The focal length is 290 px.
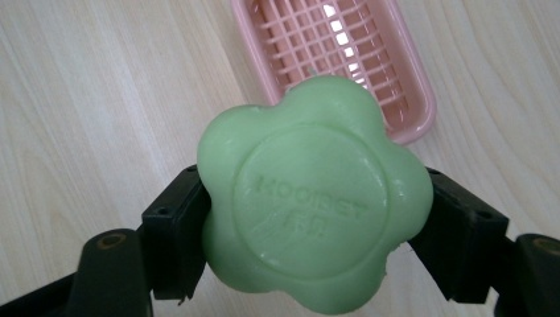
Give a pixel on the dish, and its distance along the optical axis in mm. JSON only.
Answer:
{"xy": [344, 53], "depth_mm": 169}

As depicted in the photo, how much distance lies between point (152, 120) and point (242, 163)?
13.7cm

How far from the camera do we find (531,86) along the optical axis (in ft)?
0.606

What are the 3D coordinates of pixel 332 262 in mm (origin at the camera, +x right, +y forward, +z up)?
(13, 70, -25)

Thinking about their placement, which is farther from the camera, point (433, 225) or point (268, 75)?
point (268, 75)

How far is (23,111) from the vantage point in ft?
0.600

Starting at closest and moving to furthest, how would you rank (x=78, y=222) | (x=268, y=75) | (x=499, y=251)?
(x=499, y=251)
(x=268, y=75)
(x=78, y=222)

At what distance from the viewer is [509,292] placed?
0.203ft

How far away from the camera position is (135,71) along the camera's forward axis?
18.4 centimetres

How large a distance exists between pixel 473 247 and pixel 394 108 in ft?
0.372

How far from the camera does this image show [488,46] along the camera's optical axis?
0.608ft

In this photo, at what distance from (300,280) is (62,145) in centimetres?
18.6

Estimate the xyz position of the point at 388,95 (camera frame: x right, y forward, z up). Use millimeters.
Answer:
(64, 166, 37)

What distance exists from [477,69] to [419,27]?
47 millimetres

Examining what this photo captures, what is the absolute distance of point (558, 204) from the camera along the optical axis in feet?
0.603

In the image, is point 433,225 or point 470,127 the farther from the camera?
point 470,127

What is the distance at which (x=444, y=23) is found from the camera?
7.30 inches

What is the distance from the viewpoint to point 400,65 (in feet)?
0.514
